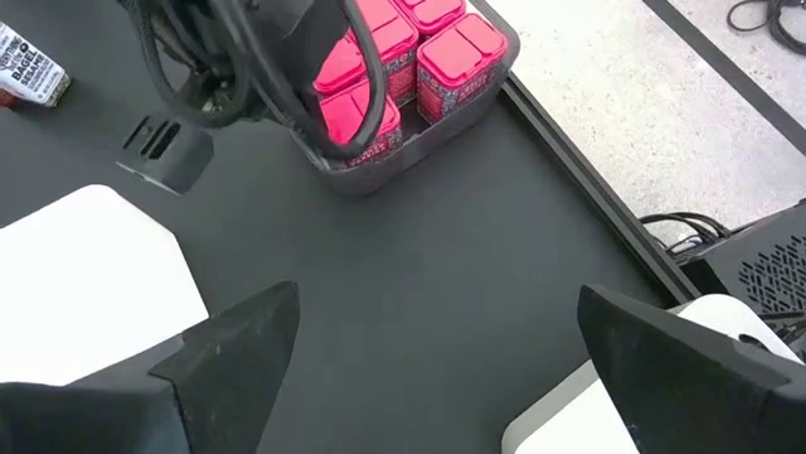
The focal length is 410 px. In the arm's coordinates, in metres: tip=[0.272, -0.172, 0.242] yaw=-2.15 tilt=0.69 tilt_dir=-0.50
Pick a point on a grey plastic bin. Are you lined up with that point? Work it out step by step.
Grey plastic bin: at (359, 180)
Spot straight below the gripper: (437, 344)
Gap right in the picture ~ -0.062 m
Gap up in the picture ~ 0.131 m
Picture right, in the arm's axes = (cos(yaw), sin(yaw)) = (cos(-2.15), sin(-2.15)) = (-0.547, -0.837)
Picture up, in the arm's axes = (-sin(yaw), cos(yaw)) = (0.837, -0.547)
Move = gap right * picture right + gap up * picture up = -0.062 * (-0.547, -0.837) + 0.131 * (0.837, -0.547) = (0.144, -0.020) m
Target = tip + move = (0.272, -0.172) + (0.144, -0.020) = (0.416, -0.192) m
Length of the move = sqrt(0.144**2 + (-0.020)**2) = 0.145 m
Lined up (within 0.02 m)? 0.145 >= 0.02, so no
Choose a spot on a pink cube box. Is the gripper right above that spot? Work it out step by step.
Pink cube box: at (460, 56)
Spot straight below the gripper: (437, 344)
Gap right in the picture ~ 0.023 m
Gap up in the picture ~ 0.213 m
Picture right, in the arm's axes = (cos(yaw), sin(yaw)) = (cos(-2.15), sin(-2.15)) = (-0.547, -0.837)
Picture up, in the arm's axes = (-sin(yaw), cos(yaw)) = (0.837, -0.547)
Move = gap right * picture right + gap up * picture up = 0.023 * (-0.547, -0.837) + 0.213 * (0.837, -0.547) = (0.166, -0.136) m
Target = tip + move = (0.272, -0.172) + (0.166, -0.136) = (0.438, -0.308) m
Length of the move = sqrt(0.166**2 + (-0.136)**2) = 0.215 m
Lined up (within 0.02 m)? 0.215 >= 0.02, so no
